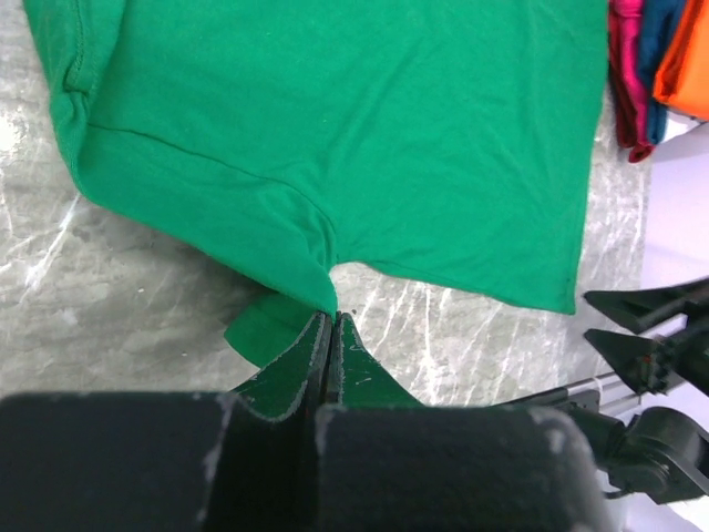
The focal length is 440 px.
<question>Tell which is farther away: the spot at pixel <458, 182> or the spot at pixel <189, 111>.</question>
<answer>That would be the spot at pixel <458, 182>.</answer>
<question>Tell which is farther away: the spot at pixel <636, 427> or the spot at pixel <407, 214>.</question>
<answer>That would be the spot at pixel <636, 427>.</answer>
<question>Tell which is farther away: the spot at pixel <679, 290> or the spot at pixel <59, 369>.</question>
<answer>That would be the spot at pixel <679, 290>.</answer>
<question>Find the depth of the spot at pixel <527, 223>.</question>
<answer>18.1 inches or so.</answer>
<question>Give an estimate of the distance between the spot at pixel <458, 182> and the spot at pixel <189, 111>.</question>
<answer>They're about 9.2 inches apart.</answer>
